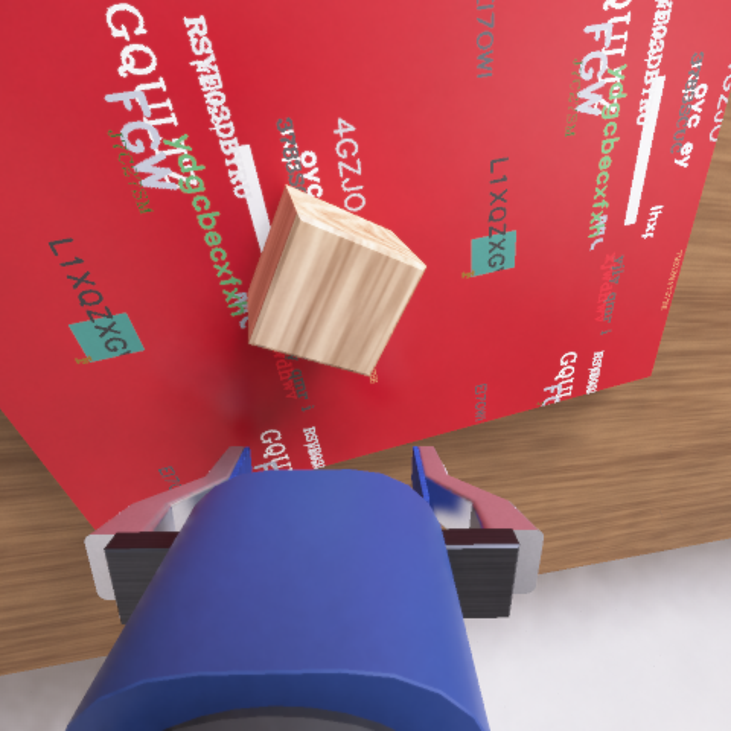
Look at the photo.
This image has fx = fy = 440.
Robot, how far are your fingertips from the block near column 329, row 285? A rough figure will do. 7 centimeters
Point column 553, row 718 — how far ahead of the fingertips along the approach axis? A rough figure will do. 15 centimeters
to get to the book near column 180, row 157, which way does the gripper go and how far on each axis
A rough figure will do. Left: 3 centimeters, up: 9 centimeters, back: 1 centimeter
